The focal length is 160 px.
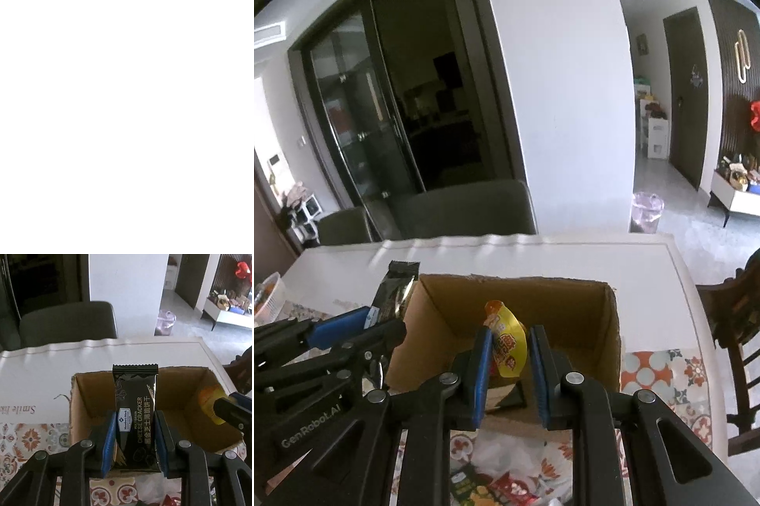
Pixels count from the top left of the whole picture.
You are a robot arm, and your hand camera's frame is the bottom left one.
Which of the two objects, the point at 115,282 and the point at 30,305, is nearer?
the point at 115,282

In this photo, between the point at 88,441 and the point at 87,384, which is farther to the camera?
the point at 87,384

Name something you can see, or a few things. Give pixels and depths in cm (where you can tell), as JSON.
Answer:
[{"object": "open cardboard box", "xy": [86, 396], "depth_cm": 26.2}, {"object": "black cheese cracker packet", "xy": [135, 419], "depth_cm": 10.9}, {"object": "yellow packet", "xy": [208, 399]}, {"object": "white table", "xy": [11, 376], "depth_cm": 40.2}]

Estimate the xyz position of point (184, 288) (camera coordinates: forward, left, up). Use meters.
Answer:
(2.538, -1.149, 1.836)

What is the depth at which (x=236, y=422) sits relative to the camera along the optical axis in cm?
9.5

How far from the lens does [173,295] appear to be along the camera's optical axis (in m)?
2.786

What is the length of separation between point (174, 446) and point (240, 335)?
2.814 meters

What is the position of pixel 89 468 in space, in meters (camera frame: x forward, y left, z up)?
(0.065, 0.018, -0.043)

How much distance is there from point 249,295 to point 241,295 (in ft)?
1.217

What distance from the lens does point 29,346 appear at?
19.21 inches

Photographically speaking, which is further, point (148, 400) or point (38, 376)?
point (38, 376)

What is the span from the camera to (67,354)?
468 millimetres

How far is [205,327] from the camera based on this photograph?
2.000m

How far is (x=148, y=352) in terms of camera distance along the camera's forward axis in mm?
487

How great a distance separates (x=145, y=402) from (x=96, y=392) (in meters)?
0.156

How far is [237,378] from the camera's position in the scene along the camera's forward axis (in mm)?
554

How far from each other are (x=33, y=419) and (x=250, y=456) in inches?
15.90

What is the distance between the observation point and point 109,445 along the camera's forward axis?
82 millimetres
